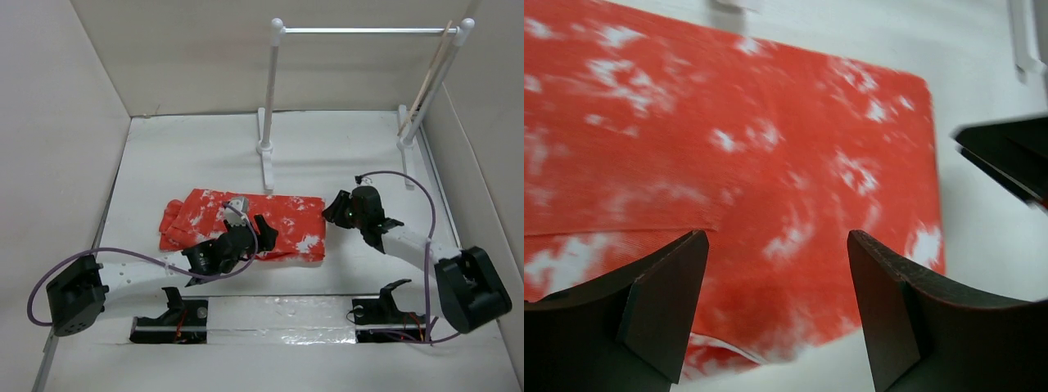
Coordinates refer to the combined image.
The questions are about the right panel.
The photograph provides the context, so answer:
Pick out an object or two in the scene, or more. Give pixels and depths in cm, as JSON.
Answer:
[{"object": "cloth", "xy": [770, 147], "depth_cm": 20.9}]

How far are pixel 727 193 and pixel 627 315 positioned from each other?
4.69 inches

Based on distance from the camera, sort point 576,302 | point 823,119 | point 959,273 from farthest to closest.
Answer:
point 959,273 > point 823,119 > point 576,302

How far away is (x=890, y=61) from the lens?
0.35m

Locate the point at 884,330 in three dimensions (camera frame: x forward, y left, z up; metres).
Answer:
(0.095, -0.029, -0.039)

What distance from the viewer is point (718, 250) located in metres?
0.18

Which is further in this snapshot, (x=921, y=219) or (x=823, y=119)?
(x=921, y=219)

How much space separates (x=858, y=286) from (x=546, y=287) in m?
0.14

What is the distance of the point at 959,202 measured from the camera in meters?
0.38

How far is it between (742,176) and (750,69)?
0.254 ft

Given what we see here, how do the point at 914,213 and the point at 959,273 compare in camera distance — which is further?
the point at 959,273

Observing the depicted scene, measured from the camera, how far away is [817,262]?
224mm

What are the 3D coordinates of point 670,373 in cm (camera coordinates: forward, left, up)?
(10.4, 3.8, -5.7)

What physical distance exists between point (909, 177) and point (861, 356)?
164 millimetres

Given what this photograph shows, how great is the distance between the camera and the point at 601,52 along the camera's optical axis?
0.18m

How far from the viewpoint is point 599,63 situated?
0.17 metres

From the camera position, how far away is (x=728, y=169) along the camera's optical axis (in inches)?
7.63

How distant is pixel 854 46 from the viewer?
32.7 centimetres
